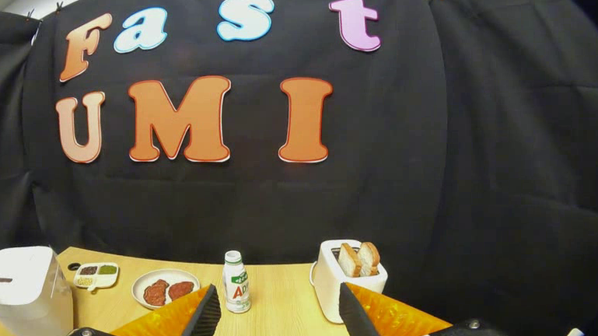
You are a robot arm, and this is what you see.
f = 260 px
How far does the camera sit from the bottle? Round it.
About 47 cm
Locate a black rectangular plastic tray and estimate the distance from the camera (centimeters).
This photo doesn't show any black rectangular plastic tray.
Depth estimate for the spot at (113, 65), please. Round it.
About 64 cm
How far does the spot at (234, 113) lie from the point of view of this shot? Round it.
About 72 cm
